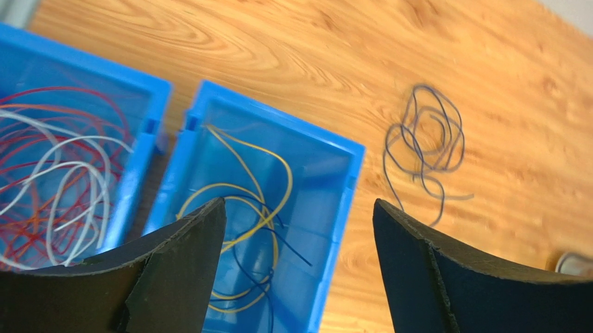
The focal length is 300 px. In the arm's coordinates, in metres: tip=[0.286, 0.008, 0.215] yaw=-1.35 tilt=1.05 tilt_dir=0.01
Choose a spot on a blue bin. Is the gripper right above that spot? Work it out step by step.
Blue bin: pixel (322, 155)
Where the gripper would land: (238, 208)
Offset right in the picture: about 0.070 m
Offset up in the picture: about 0.053 m
Picture right, in the arm's axes = (cos(yaw), sin(yaw)) = (cos(-1.35), sin(-1.35)) = (0.219, -0.976)
Picture up, in the arm's axes = (-sin(yaw), cos(yaw)) = (0.976, 0.219)
Move = offset right * picture right + offset up * picture up = 0.070 * (0.219, -0.976) + 0.053 * (0.976, 0.219) = (0.067, -0.057) m
New position = tip + move = (0.286, 0.008) + (0.067, -0.057) = (0.353, -0.049) m
Length of the move = sqrt(0.067^2 + (-0.057)^2) = 0.088 m
Lined up (within 0.02 m)? 0.088 >= 0.02, so no
